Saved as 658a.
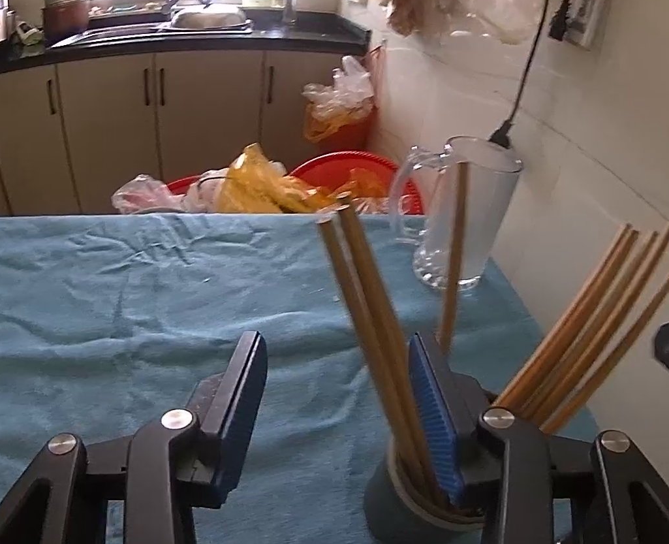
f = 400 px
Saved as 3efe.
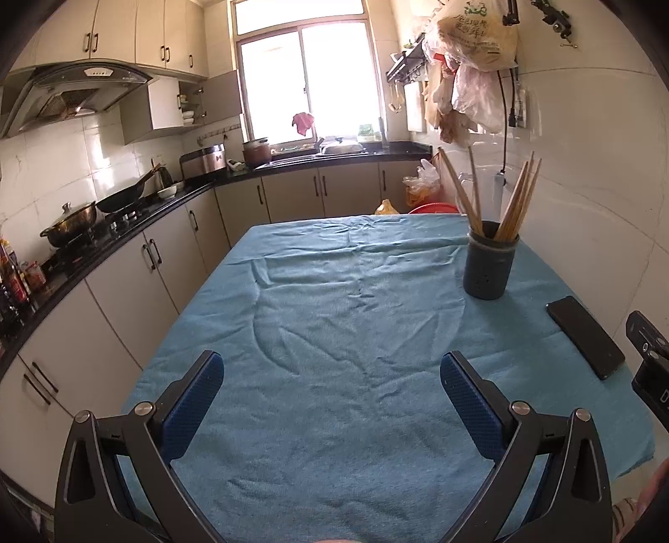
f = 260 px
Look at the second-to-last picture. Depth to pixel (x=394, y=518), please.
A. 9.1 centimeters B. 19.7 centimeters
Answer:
B
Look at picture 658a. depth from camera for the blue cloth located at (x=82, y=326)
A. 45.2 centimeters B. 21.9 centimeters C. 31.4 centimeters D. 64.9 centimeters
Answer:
C
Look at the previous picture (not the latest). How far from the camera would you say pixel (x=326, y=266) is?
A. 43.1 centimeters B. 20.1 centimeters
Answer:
A
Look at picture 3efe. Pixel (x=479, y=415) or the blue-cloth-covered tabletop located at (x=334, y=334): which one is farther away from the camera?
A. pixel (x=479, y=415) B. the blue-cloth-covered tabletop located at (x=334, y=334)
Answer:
B
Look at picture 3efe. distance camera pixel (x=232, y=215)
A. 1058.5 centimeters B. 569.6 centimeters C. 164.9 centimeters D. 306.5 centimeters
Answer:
C
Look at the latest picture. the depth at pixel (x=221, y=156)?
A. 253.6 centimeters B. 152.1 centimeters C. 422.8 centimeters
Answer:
B
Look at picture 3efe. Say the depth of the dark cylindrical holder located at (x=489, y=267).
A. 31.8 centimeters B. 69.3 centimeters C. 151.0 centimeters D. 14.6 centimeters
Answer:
A
